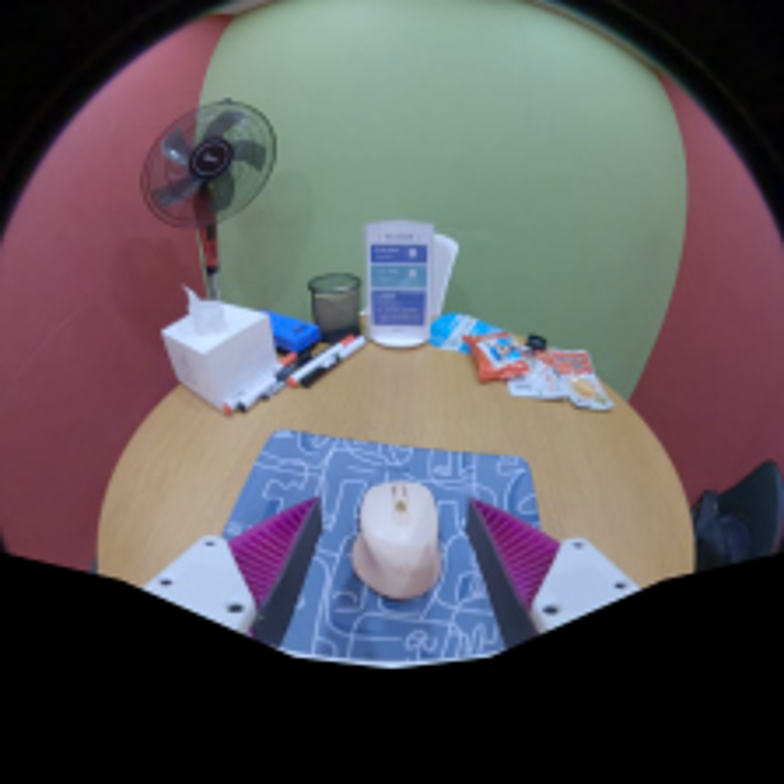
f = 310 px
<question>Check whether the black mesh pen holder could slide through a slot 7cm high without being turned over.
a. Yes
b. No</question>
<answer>b</answer>
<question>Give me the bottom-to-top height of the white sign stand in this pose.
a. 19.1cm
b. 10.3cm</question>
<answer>a</answer>
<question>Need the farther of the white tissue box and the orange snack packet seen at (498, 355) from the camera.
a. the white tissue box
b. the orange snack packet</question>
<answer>b</answer>
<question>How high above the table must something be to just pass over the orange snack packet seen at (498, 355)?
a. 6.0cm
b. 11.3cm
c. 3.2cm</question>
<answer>c</answer>
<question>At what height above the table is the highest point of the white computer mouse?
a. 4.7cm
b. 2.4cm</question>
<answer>a</answer>
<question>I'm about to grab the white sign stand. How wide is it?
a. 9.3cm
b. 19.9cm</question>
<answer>a</answer>
